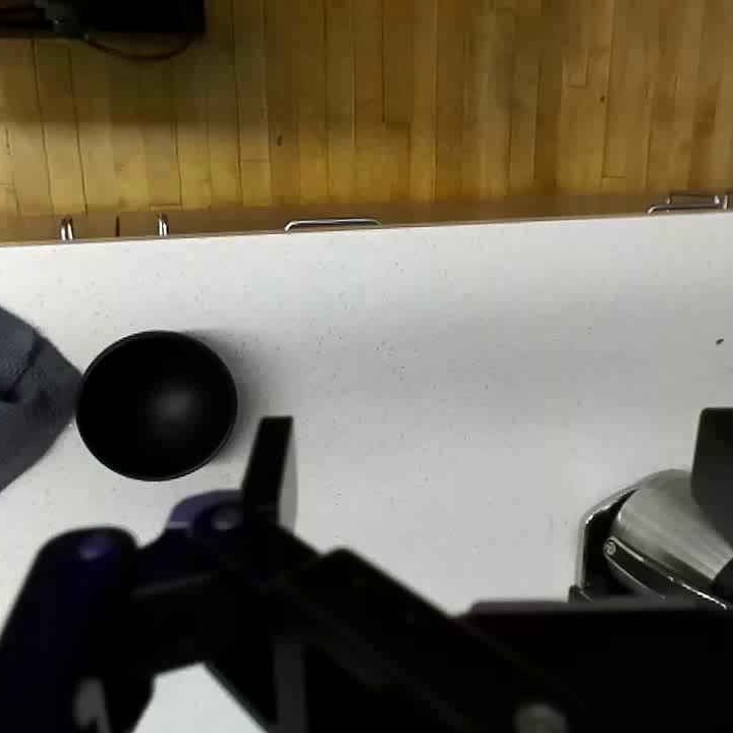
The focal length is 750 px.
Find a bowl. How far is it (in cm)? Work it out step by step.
Pixel: (157, 406)
Edges: (76, 406), (237, 406)
Size in the image = 237 - 76 = 161 px
Real size ≈ 12.1 cm
Distance from the camera = focal length * real size / size in the image = 750 * 12.1 / 161 = 56.4 cm
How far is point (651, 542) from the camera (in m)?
0.743
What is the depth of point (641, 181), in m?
1.647
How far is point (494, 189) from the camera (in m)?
1.552
